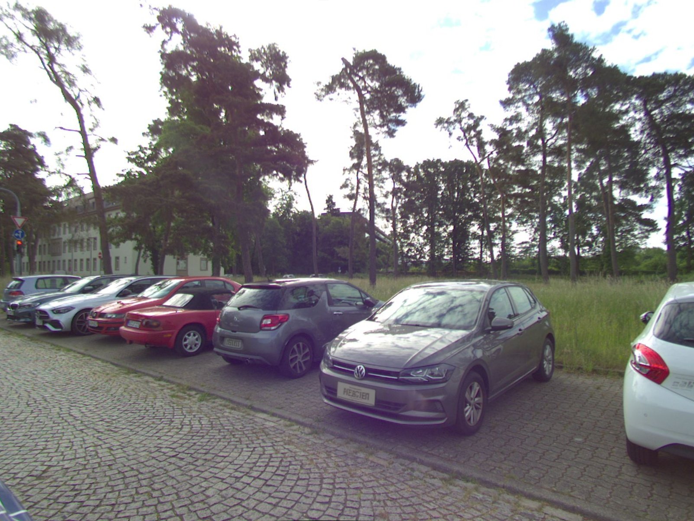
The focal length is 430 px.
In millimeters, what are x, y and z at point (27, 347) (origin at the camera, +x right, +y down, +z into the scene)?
(-6932, 1835, 9044)

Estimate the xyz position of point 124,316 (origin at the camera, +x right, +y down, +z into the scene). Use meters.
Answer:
(-4.27, 1.04, 8.12)

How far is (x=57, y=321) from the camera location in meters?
10.2

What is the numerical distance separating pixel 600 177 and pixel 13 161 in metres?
63.7

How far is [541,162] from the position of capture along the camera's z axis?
136 feet

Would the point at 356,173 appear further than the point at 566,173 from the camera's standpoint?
Yes

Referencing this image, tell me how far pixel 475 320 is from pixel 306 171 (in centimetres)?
1543

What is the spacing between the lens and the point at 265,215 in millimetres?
20577

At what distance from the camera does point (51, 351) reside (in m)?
8.84

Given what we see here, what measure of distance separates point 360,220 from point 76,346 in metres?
55.4

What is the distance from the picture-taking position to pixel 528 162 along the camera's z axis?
41270 mm

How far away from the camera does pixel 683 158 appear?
3733 cm

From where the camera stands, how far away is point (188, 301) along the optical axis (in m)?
9.10

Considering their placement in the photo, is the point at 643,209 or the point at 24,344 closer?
the point at 24,344

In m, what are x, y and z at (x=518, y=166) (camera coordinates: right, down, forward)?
(15.45, -8.30, 39.98)

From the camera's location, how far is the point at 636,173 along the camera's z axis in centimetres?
3845

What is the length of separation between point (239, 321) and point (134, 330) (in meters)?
2.63

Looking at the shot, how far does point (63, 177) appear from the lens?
103 feet

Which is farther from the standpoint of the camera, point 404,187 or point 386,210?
point 386,210

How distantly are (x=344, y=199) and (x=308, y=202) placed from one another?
668 inches

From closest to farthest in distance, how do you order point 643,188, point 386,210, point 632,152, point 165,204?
point 165,204, point 632,152, point 643,188, point 386,210

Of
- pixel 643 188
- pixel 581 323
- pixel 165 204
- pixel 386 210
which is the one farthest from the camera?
pixel 386 210

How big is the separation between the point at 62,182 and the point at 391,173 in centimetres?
3859
